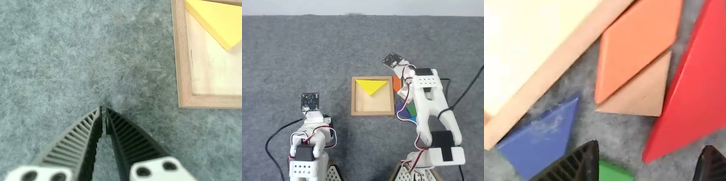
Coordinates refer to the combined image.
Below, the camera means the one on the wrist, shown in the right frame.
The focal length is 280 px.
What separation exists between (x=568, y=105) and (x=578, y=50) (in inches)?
1.14

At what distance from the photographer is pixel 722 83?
0.151m

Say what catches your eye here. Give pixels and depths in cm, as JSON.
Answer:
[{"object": "tan triangle", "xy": [641, 94], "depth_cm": 14.7}, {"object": "orange parallelogram", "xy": [641, 33], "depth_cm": 13.6}, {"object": "blue triangle", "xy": [541, 137], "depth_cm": 14.7}, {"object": "red triangle", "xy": [704, 79], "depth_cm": 14.9}]

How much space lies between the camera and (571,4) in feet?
0.441

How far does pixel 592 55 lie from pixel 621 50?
1.6cm

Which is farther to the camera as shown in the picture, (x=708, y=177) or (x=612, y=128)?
(x=612, y=128)

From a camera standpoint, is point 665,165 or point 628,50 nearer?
point 628,50

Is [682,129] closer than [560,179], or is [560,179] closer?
[560,179]

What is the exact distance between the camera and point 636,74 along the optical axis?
14.6 centimetres

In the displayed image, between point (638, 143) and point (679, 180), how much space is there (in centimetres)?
3.7

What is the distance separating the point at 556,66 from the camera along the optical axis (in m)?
0.137

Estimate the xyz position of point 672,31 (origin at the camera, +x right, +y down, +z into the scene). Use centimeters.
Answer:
(3.2, -2.8, 13.7)

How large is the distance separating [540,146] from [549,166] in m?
0.048

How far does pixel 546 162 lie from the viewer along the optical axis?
15.2 cm

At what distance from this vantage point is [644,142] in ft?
0.533

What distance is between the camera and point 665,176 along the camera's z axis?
17.0cm

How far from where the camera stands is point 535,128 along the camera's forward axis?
0.146 metres

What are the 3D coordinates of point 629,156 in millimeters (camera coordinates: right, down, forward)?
(14, 38, 164)
